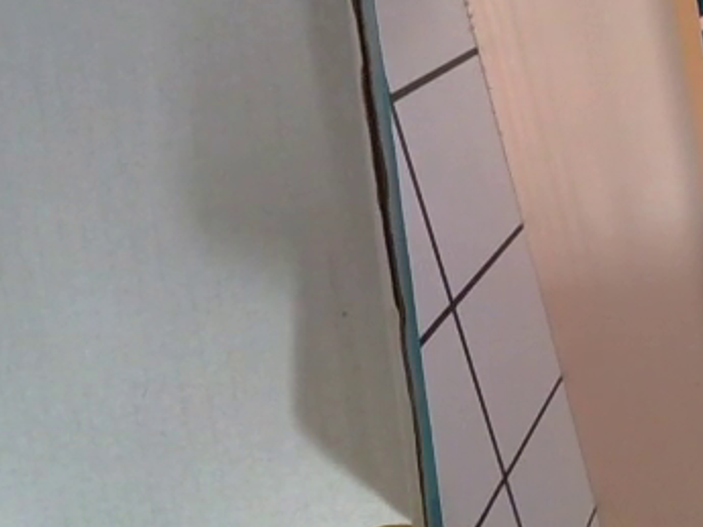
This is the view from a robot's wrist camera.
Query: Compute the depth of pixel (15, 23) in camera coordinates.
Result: 20.6 cm.
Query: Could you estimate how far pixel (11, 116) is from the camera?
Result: 20.2 cm.
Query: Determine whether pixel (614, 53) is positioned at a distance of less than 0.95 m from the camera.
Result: Yep.
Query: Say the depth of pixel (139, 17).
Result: 23.8 cm.
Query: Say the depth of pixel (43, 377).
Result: 20.3 cm.
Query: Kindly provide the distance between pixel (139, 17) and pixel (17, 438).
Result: 12.2 cm.
